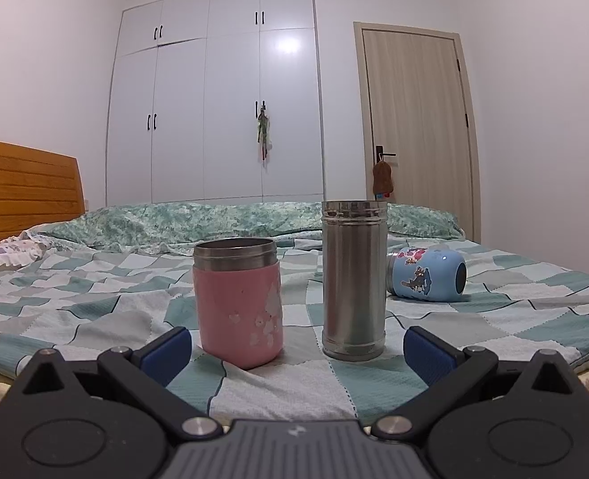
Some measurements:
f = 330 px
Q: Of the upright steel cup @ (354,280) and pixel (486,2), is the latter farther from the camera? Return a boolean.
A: true
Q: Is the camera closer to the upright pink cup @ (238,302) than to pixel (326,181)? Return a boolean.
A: true
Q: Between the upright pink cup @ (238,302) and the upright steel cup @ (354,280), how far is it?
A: 0.10 m
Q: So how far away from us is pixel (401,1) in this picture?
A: 2.22 m
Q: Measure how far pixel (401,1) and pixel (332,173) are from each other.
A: 1.72 m
